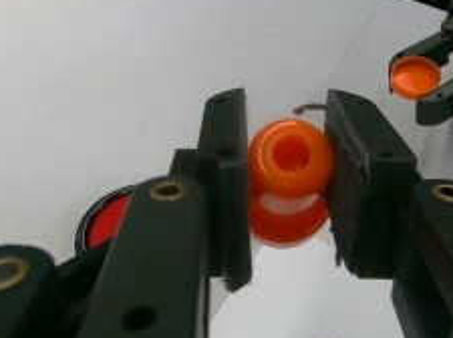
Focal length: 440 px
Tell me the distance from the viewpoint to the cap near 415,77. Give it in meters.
Around 0.247 meters.

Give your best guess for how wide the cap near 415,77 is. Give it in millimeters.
That'd be about 27 millimeters.

